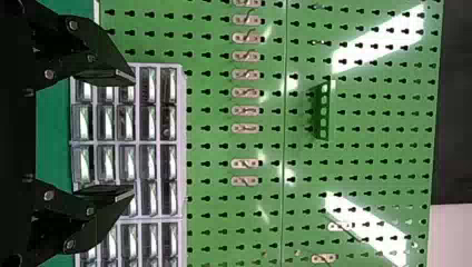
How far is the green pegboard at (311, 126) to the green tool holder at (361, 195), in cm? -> 29.7 centimetres
